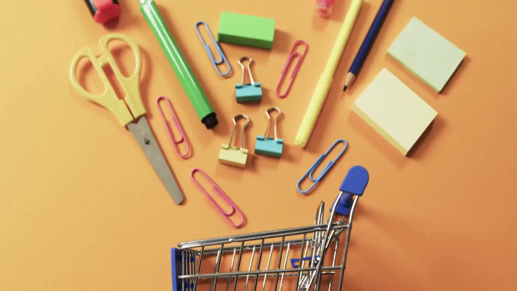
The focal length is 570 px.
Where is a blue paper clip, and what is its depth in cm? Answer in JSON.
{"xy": [210, 51], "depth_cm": 43.0}
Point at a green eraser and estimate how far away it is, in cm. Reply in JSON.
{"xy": [246, 30], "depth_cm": 42.7}
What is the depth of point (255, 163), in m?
0.41
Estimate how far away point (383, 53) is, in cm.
44.0
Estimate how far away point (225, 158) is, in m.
0.40
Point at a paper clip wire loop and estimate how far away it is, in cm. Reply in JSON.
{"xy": [177, 126], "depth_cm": 41.3}
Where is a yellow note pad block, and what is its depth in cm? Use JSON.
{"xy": [394, 110], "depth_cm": 41.6}
